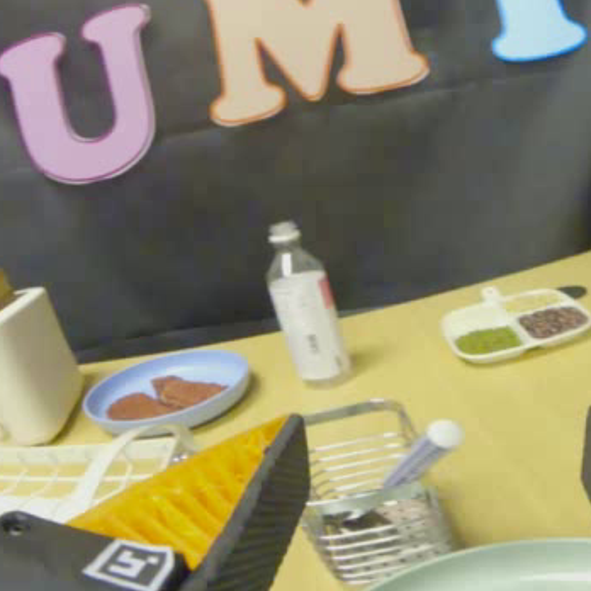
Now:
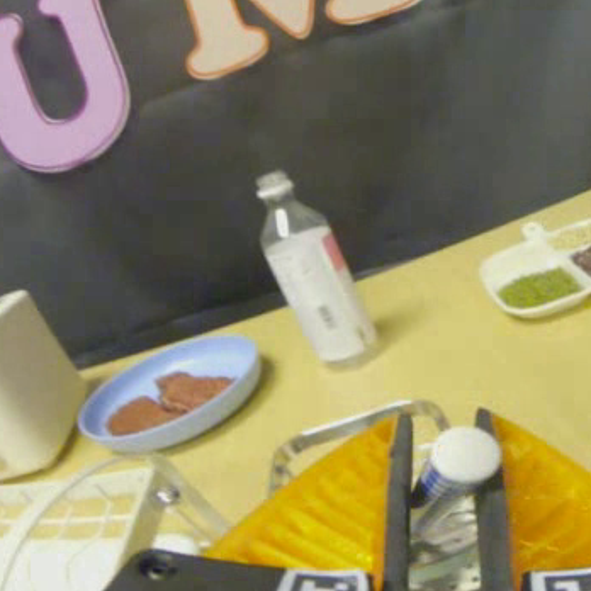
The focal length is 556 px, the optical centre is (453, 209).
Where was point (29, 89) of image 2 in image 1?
[62, 105]
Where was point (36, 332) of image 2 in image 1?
[49, 325]
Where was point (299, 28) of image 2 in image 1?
[313, 91]
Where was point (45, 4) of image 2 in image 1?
[88, 30]
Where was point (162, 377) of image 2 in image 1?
[158, 378]
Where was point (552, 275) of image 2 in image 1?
[500, 331]
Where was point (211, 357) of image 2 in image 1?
[204, 366]
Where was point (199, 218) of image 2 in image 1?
[200, 246]
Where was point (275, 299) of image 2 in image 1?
[269, 325]
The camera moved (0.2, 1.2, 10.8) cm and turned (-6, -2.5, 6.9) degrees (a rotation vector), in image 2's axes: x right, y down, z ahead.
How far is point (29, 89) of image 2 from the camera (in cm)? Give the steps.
In image 1: (62, 105)
Lens distortion: too large to triangulate
Depth by eye ≈ 63.9 cm
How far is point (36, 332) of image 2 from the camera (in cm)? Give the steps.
In image 1: (49, 325)
Lens distortion: too large to triangulate
Depth by eye ≈ 46.3 cm
